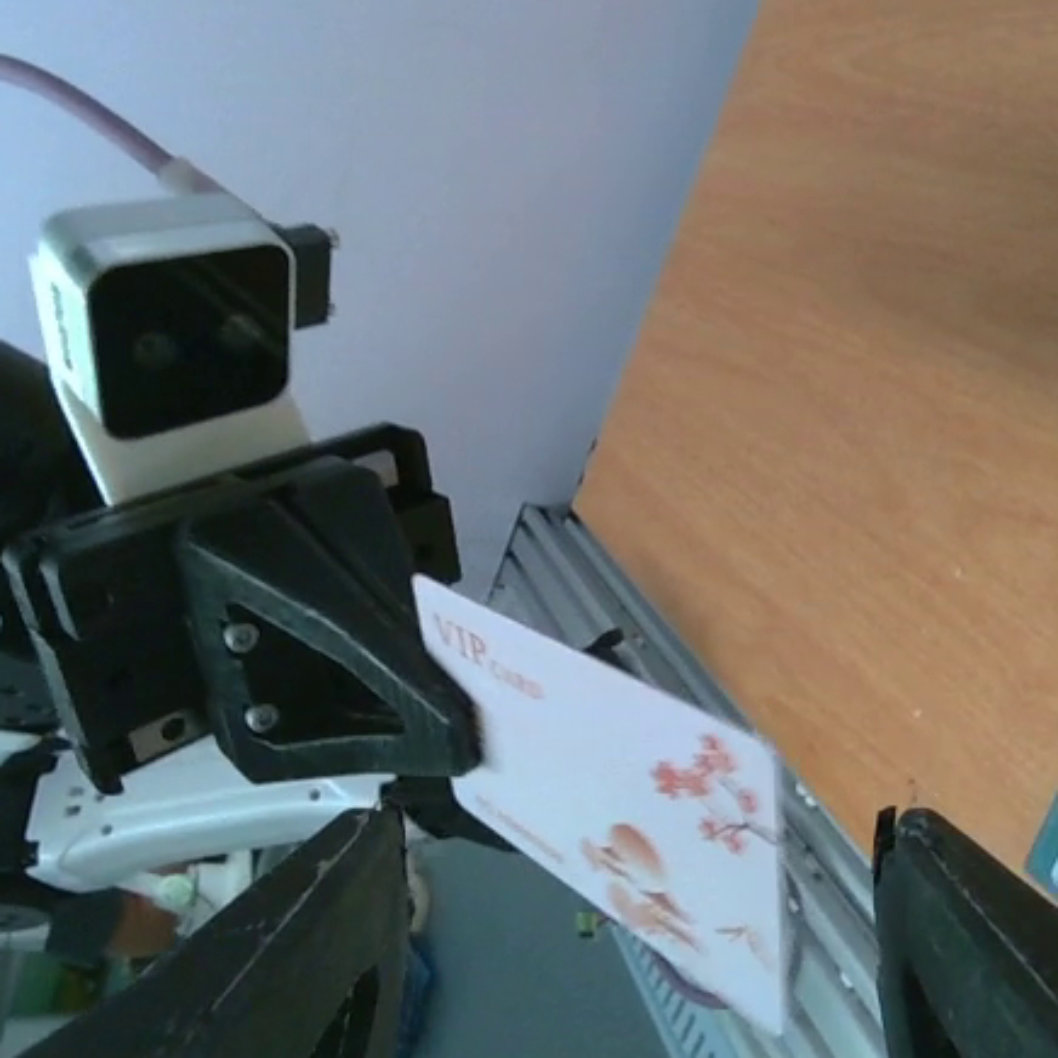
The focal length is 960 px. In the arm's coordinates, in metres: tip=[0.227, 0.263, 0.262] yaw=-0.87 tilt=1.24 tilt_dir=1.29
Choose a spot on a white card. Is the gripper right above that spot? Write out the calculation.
White card: pixel (632, 792)
Going straight down, the gripper lands: right of the picture
Error right in the picture ≈ -0.042 m
Error up in the picture ≈ 0.015 m
Picture right, in the arm's axes = (cos(yaw), sin(yaw)) = (cos(-0.87), sin(-0.87)) = (0.645, -0.764)
Picture up, in the arm's axes = (-sin(yaw), cos(yaw)) = (0.764, 0.645)
Move = error right × picture right + error up × picture up = -0.042 × (0.645, -0.764) + 0.015 × (0.764, 0.645) = (-0.016, 0.042) m
New position = tip + move = (0.227, 0.263) + (-0.016, 0.042) = (0.211, 0.305) m
Length of the move = √((-0.016)² + 0.042²) = 0.045 m
Lined up (within 0.02 m)? 0.045 ≥ 0.02, so no
